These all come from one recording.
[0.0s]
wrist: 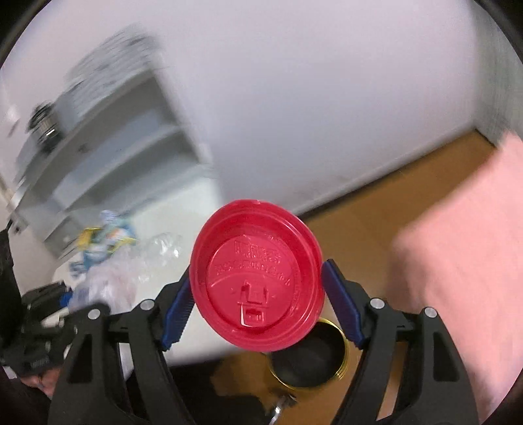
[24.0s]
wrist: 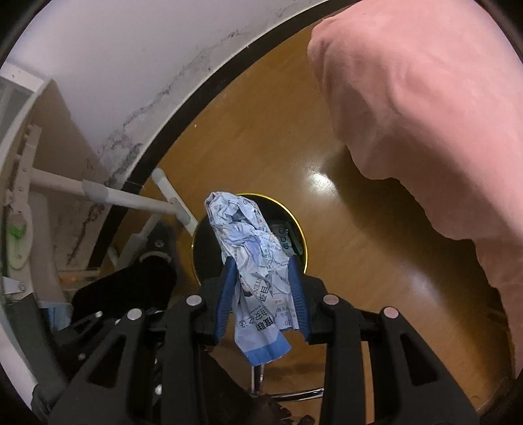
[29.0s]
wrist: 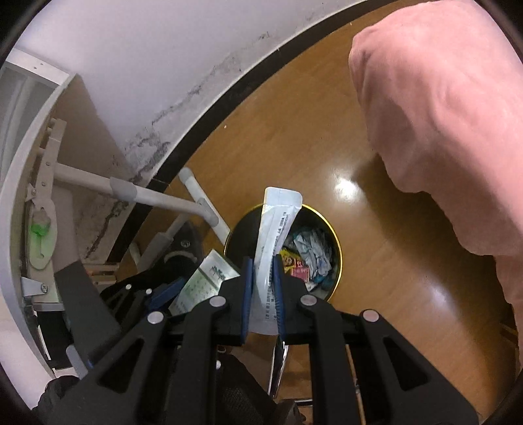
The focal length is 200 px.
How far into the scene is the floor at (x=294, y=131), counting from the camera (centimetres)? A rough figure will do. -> Looks like 70 centimeters.
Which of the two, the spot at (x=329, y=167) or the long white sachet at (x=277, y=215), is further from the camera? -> The spot at (x=329, y=167) is further.
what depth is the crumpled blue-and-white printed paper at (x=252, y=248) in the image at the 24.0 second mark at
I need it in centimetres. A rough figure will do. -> About 14 centimeters.
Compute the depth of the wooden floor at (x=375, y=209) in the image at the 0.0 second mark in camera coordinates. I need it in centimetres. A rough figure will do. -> Close to 105 centimeters.
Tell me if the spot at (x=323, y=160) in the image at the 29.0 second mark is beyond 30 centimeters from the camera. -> Yes.
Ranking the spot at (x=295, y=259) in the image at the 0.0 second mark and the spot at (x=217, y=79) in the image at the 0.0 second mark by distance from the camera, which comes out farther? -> The spot at (x=217, y=79) in the image at the 0.0 second mark is more distant.
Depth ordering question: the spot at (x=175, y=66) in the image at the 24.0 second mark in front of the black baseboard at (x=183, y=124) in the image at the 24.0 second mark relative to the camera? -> Yes.
